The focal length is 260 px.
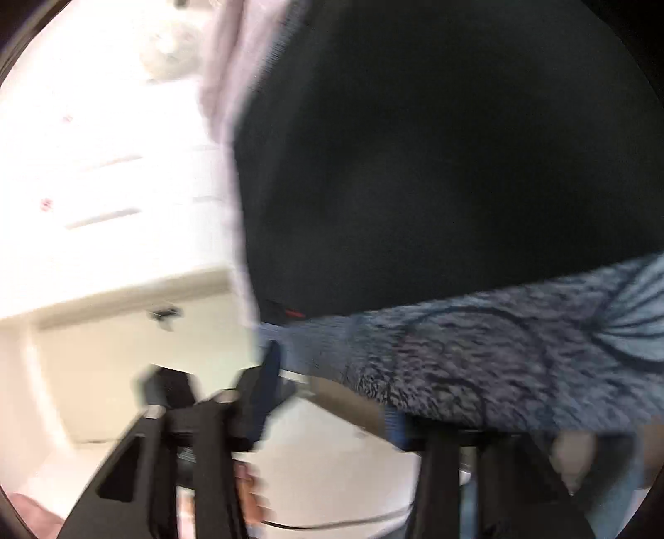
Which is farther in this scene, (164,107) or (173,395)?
(164,107)

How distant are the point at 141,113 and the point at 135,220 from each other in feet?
2.650

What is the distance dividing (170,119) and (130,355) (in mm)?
1499

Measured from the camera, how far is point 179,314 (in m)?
1.327

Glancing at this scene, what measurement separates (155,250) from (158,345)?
541 mm

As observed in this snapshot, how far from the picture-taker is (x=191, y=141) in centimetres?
125.0

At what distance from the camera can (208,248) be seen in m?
1.290

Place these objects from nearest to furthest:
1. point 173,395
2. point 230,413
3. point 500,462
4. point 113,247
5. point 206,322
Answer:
point 500,462, point 230,413, point 173,395, point 113,247, point 206,322

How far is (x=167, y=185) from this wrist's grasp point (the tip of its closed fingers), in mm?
1515

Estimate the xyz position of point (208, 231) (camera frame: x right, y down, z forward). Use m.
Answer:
(-0.655, -0.285, 1.290)

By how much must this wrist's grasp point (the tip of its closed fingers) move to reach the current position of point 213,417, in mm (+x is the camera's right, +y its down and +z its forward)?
(-34, 3, -67)

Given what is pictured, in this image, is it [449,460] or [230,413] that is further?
[230,413]

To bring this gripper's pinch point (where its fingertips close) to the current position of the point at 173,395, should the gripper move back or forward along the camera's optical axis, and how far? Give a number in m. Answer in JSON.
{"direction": "forward", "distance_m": 0.055}

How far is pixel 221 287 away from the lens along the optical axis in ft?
4.828

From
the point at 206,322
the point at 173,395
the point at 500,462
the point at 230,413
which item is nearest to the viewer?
the point at 500,462

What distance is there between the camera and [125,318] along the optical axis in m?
1.143

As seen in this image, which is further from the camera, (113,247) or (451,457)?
(113,247)

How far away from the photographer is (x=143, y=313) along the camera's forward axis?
1214mm

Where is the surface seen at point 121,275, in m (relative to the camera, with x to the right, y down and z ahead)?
(-1.092, -0.034, 1.029)

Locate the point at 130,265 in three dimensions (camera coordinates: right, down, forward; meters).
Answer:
(-1.049, -0.092, 1.059)

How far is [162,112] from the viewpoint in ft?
3.750

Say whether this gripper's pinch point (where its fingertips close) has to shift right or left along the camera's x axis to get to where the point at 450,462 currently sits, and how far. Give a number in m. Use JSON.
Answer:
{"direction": "right", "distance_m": 0.028}

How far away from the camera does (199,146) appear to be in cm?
127.1

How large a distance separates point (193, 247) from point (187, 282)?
0.203 meters

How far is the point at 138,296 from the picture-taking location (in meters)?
1.148

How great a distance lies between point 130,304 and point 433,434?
5.270 feet

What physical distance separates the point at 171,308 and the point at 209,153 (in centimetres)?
96.9
